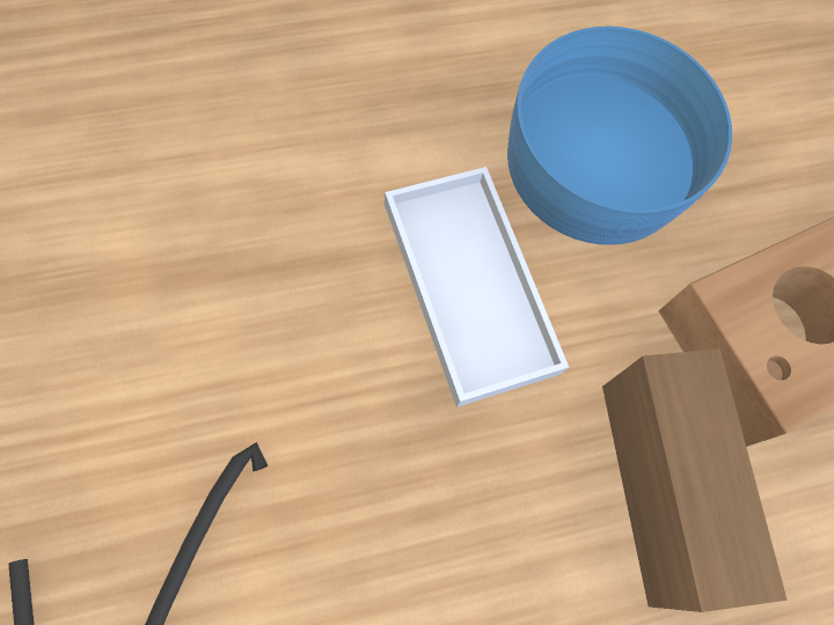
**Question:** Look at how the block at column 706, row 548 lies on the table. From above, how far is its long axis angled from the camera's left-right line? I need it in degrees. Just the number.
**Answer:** 83

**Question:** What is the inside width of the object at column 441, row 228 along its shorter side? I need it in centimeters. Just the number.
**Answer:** 4

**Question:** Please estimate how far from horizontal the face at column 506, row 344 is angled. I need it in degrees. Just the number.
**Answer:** 0

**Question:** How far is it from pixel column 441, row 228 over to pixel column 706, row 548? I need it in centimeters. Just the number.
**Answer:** 16

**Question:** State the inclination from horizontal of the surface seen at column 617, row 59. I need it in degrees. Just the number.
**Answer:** 85

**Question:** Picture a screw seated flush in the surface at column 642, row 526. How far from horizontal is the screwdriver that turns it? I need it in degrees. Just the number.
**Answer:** 0

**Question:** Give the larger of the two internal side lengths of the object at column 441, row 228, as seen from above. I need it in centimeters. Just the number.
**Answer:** 9

